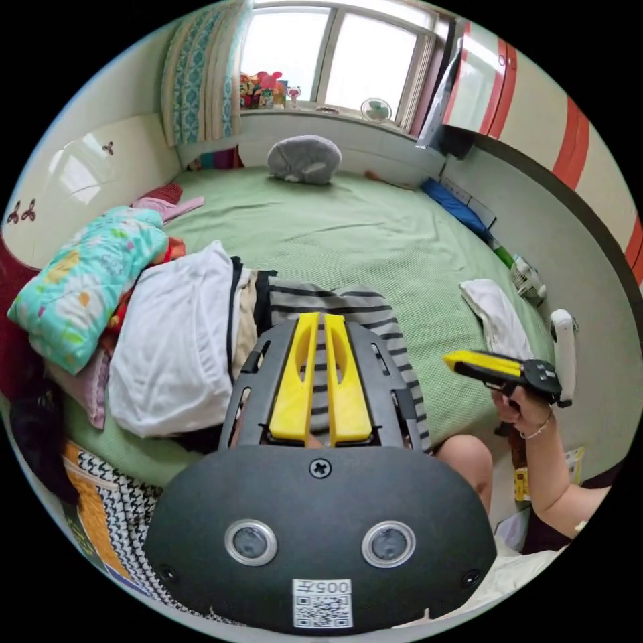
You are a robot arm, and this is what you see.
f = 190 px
> Let me know the depth of point 174,362. Round it. Answer in a sentence.
It's about 22 cm away.
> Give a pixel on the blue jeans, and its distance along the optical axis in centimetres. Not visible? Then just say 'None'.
None
> Find the green bed and give the pixel. Not visible? Then just say 'None'.
348,228
